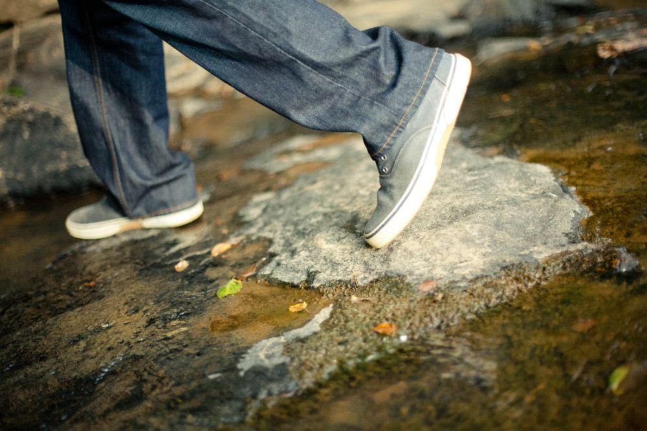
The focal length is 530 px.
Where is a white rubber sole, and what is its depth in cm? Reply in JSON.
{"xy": [426, 160], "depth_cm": 72.1}
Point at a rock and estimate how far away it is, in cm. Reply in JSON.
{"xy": [435, 237], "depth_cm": 72.7}
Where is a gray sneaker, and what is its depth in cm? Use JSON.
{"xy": [416, 153], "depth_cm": 71.0}
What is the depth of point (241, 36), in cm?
64.2
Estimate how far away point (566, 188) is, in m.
0.766
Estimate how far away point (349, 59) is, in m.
0.657
